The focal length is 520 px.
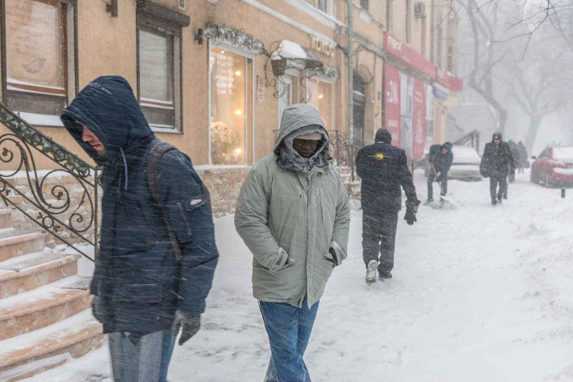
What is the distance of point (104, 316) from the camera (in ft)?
6.89

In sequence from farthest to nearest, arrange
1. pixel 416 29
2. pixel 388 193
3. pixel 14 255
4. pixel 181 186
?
pixel 416 29 → pixel 388 193 → pixel 14 255 → pixel 181 186

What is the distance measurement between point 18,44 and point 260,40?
663 cm

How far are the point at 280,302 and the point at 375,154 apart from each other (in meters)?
3.60

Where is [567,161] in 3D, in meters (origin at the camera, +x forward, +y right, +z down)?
(18.94, 10.33, -1.07)

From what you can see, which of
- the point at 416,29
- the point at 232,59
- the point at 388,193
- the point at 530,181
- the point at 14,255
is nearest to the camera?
the point at 14,255

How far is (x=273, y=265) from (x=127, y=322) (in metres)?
0.95

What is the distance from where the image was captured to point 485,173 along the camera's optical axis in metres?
13.9

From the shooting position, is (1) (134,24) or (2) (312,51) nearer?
(1) (134,24)

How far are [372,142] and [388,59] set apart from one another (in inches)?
170

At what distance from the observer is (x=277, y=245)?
287 cm

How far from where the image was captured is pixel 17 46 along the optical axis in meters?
6.65

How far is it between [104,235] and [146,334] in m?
0.43

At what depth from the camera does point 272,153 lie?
9.87ft

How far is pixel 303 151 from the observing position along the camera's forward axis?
2.96 meters

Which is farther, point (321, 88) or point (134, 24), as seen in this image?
point (321, 88)

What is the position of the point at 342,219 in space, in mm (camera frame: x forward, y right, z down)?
(3203, 348, 178)

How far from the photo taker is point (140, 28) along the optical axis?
8.85 m

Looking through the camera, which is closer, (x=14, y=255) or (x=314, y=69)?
(x=14, y=255)

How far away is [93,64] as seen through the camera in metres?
7.60

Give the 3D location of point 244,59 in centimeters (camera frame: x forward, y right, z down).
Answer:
(1196, -97, -304)

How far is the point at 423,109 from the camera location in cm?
2667

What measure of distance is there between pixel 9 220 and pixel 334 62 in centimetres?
1279
